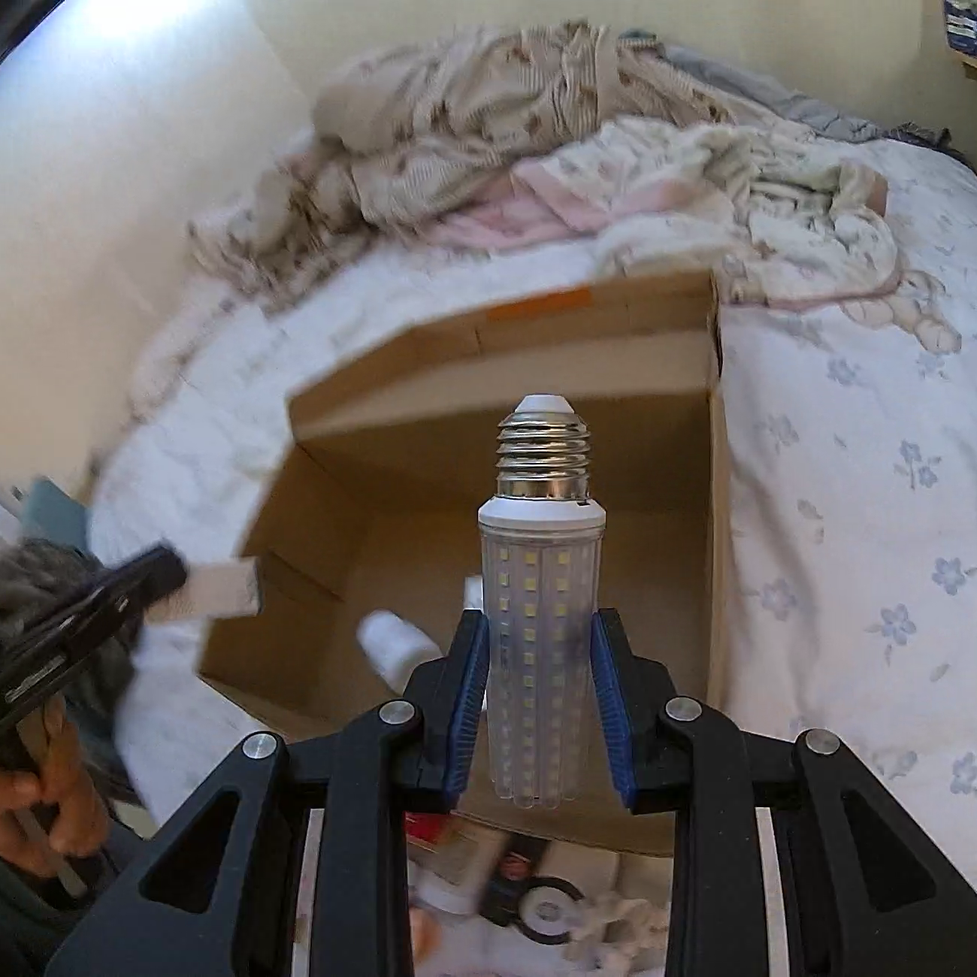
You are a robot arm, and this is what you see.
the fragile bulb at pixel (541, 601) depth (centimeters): 11
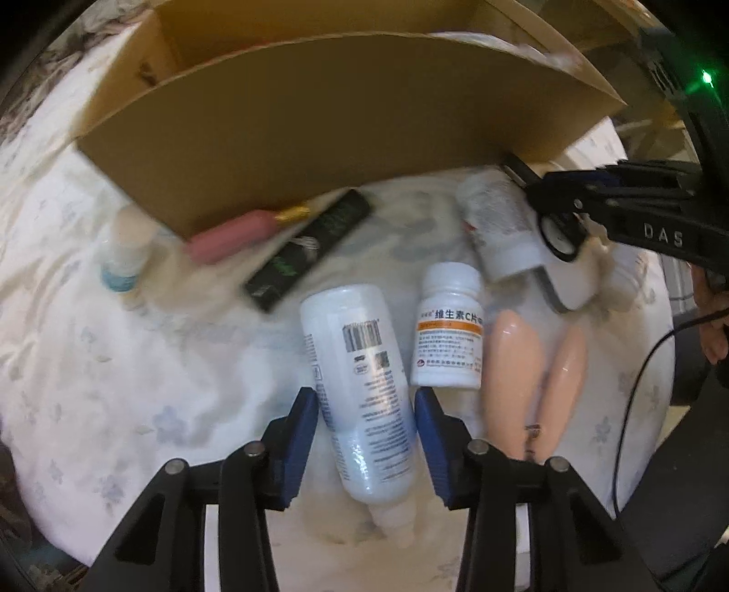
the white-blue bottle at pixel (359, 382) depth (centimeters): 10
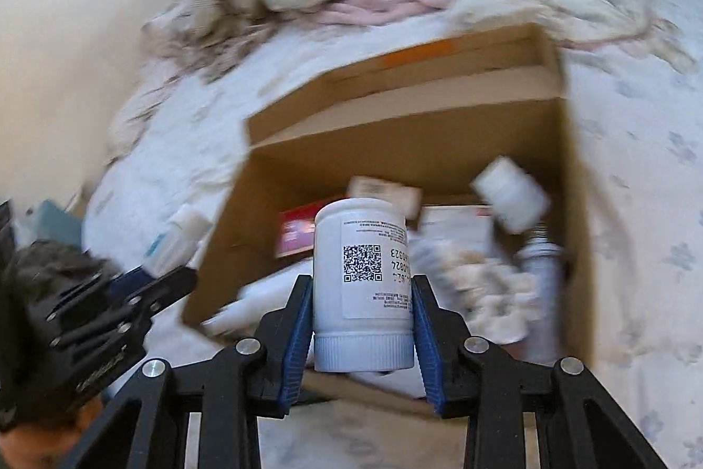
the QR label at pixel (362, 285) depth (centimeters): 10
